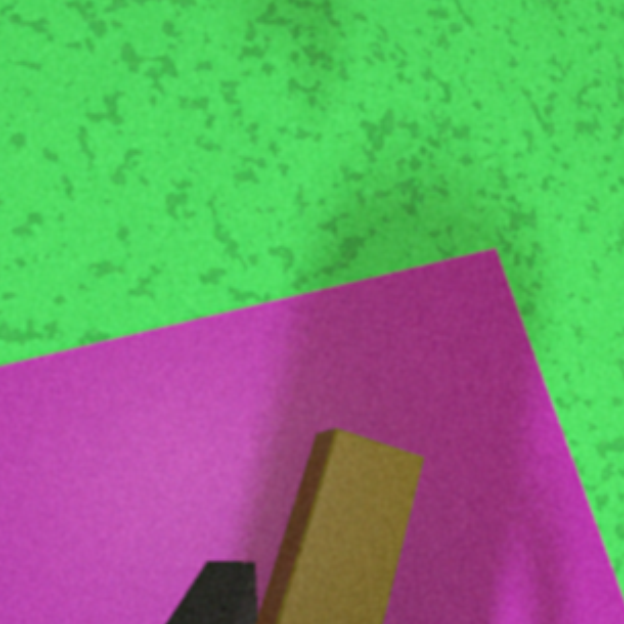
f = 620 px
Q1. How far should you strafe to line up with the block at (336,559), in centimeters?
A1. 2.7 cm left

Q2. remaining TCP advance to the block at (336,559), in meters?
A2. around 0.047 m

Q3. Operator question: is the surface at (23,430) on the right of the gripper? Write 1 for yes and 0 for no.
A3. 0

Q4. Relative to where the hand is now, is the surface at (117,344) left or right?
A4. left

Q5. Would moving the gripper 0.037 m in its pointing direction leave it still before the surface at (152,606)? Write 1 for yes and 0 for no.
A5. 1

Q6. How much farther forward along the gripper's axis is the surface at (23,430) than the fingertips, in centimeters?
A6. around 5.7 cm

